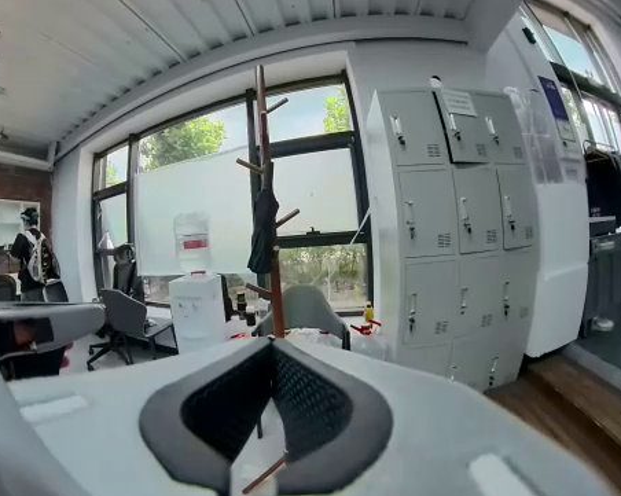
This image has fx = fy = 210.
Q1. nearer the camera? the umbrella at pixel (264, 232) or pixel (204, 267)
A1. I'd say the umbrella at pixel (264, 232).

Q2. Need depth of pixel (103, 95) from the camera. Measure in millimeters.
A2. Looks like 1274mm.

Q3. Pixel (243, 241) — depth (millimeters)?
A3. That's 1822mm.

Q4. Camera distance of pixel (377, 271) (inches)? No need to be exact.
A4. I'd estimate 61in.

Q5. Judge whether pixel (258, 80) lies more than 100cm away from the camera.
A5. nope

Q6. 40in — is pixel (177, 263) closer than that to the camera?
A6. nope

